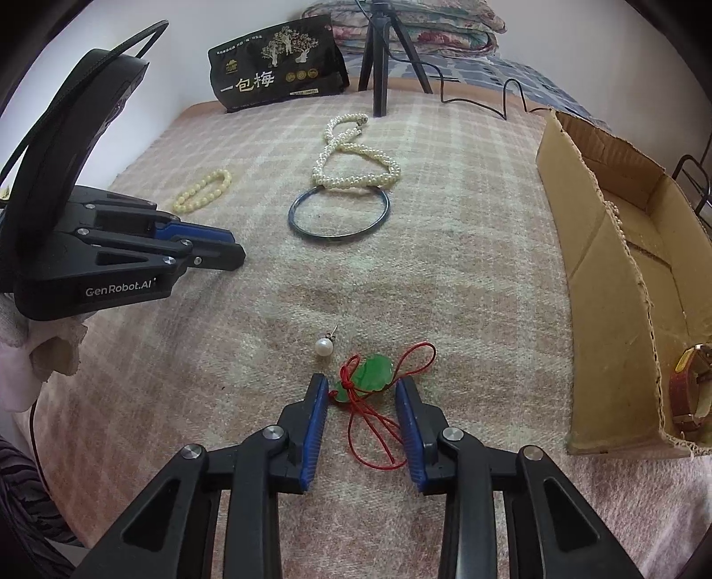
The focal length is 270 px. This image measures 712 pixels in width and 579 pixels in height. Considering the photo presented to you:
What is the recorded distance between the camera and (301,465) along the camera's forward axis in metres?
0.063

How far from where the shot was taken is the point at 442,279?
14.5cm

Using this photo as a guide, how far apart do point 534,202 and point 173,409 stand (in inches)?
11.28

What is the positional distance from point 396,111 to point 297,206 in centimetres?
20.8

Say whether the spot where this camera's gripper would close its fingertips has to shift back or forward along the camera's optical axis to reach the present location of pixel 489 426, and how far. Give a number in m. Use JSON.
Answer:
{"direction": "back", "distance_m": 0.024}

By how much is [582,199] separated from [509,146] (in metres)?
0.161

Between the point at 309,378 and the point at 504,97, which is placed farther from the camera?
the point at 504,97

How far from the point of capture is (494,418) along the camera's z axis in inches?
4.20

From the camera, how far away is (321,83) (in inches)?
12.56

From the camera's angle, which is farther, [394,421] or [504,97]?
[504,97]

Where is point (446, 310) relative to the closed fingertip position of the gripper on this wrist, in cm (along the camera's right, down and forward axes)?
(4.4, -3.6, 0.7)

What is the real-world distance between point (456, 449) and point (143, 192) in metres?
0.417

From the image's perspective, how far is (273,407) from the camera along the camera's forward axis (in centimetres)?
12.1

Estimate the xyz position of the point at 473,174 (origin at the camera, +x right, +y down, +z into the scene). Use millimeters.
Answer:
(95, -111, 192)

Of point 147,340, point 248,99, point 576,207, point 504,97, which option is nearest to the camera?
point 576,207

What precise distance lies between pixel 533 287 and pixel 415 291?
0.237 feet

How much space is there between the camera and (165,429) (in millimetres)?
117

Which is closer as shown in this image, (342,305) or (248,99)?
(342,305)

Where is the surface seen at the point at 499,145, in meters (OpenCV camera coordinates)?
(0.148, -0.171, 0.220)

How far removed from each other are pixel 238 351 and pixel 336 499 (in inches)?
3.54

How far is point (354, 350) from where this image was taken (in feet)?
0.429

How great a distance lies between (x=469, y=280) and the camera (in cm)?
14.3

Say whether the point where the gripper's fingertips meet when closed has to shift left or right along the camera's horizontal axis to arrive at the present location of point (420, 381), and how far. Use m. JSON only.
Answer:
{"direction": "right", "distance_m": 0.028}

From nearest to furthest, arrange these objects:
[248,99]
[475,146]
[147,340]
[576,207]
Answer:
[576,207] → [147,340] → [475,146] → [248,99]

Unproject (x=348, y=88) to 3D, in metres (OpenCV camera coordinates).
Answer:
(-0.016, -0.370, 0.351)

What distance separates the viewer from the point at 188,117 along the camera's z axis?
1.337 feet

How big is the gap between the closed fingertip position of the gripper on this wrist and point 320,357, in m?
0.023
